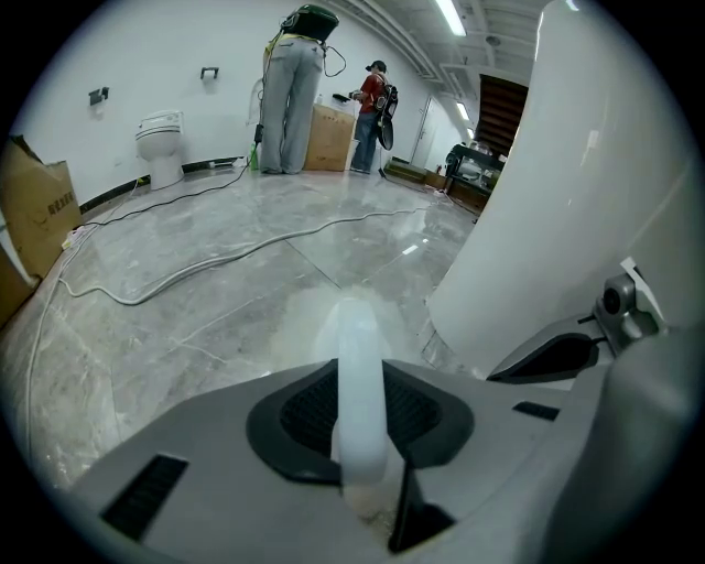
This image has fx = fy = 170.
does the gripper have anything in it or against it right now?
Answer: there's a smooth, white, rounded bar-like thing right at the middle of the gripper, but it's not clear what it is or whether it's actually being gripped.
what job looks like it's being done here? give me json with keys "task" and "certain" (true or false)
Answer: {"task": "possibly handling or cleaning something around bathroom fixtures, but the exact job isn't clear", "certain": false}
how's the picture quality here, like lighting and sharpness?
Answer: it's a brightly lit indoor fisheye shot with dark corners, and it's a bit soft and washed out up close.
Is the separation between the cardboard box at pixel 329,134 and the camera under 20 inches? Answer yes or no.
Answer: no
